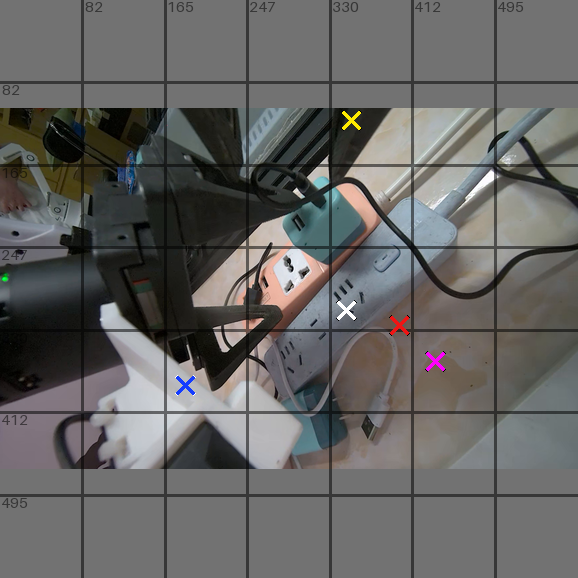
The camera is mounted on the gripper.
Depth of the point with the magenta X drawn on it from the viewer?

0.149 m

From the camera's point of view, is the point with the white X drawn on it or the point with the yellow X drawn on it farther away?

the point with the white X drawn on it

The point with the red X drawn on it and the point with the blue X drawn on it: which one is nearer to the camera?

the point with the blue X drawn on it

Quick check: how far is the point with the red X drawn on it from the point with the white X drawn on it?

0.041 m

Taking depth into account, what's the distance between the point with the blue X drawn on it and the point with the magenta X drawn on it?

0.153 m

